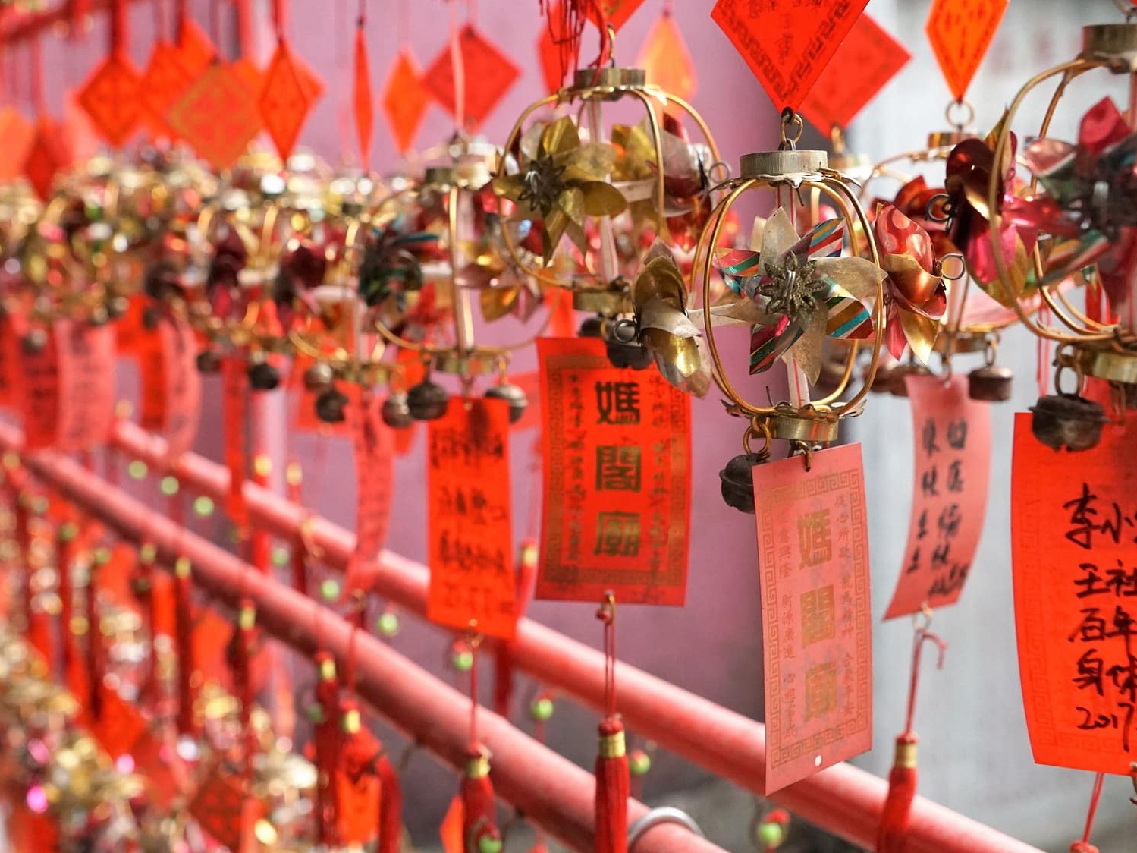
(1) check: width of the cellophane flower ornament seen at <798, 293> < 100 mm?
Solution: Yes
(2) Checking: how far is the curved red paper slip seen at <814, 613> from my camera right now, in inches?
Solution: About 31.7 in
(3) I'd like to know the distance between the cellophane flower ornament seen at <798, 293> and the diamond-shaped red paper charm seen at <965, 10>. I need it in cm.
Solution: About 21.6 cm
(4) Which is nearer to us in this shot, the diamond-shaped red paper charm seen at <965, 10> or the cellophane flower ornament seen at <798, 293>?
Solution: The cellophane flower ornament
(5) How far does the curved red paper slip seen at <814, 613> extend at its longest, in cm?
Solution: About 11.9 cm
